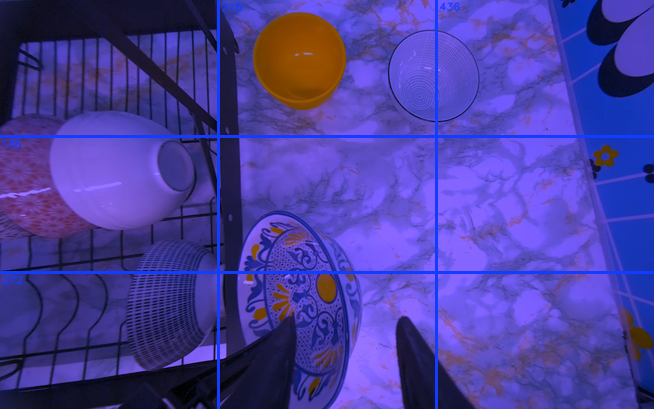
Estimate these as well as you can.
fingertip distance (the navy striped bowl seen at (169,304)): 180 mm
